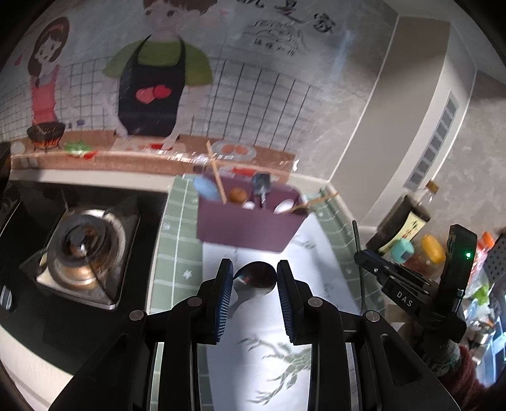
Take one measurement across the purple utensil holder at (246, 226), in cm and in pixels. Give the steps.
Real size: about 17.8 cm
Opposite edges: (198, 205), (302, 221)
Size in the image = sqrt((302 - 198)^2 + (221 - 205)^2) = 105 px
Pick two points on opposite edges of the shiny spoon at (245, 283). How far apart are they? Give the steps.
Real size: about 2.2 cm
Opposite edges: (237, 271), (254, 297)
Size in the image = sqrt((254 - 237)^2 + (297 - 271)^2) = 31 px
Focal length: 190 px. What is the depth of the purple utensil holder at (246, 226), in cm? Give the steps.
Depth = focal length * real size / size in the image = 190 * 17.8 / 105 = 32.2 cm
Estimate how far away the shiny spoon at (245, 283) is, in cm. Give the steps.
Depth = focal length * real size / size in the image = 190 * 2.2 / 31 = 13.5 cm
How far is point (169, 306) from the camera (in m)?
0.25
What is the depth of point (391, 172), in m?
0.35
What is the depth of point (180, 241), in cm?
34.2
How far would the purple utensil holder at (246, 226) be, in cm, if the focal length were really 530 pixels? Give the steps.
Depth = focal length * real size / size in the image = 530 * 17.8 / 105 = 89.8 cm
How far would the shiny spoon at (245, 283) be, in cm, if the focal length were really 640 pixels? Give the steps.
Depth = focal length * real size / size in the image = 640 * 2.2 / 31 = 45.4 cm
